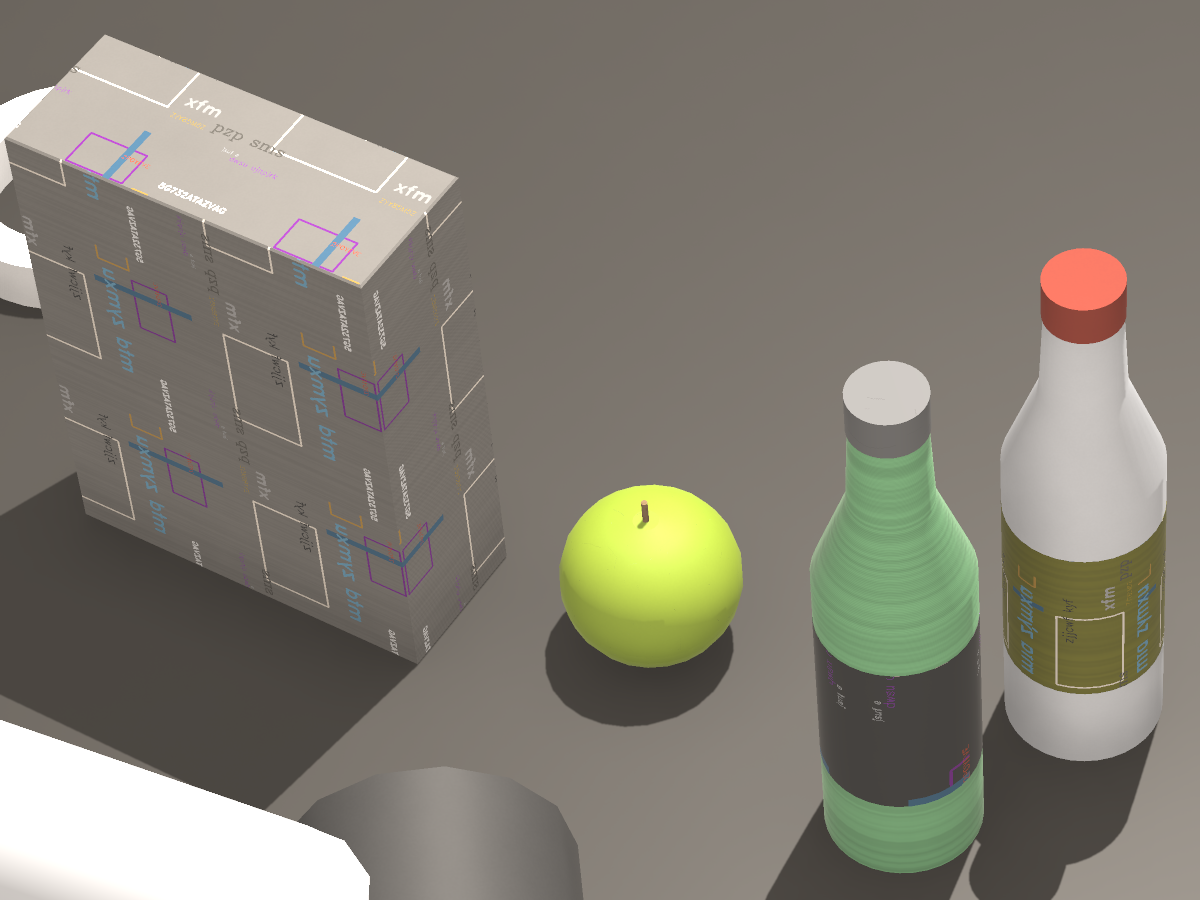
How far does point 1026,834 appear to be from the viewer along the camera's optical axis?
191.9 centimetres

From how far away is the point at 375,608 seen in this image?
1.98 metres

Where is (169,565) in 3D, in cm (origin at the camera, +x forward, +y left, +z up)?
(203.8, 17.0, -4.6)

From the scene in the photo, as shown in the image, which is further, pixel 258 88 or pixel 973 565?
pixel 258 88

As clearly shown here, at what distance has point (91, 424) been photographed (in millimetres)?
2008

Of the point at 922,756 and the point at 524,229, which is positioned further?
the point at 524,229

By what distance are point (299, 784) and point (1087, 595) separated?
0.31 meters

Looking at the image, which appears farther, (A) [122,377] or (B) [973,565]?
(A) [122,377]

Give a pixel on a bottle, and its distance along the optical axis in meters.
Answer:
(1083,529), 1.842 meters

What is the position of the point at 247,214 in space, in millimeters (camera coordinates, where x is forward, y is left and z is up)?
(1866, 128, 85)

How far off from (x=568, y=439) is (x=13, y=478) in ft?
0.74

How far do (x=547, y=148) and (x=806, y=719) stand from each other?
332 mm

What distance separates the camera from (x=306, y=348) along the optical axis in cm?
188.5

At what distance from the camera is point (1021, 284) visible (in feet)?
6.92

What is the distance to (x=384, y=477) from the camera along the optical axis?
1.92 metres

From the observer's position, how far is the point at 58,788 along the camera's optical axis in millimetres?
1334

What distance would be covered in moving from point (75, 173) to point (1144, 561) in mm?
416

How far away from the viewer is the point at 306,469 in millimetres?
1942
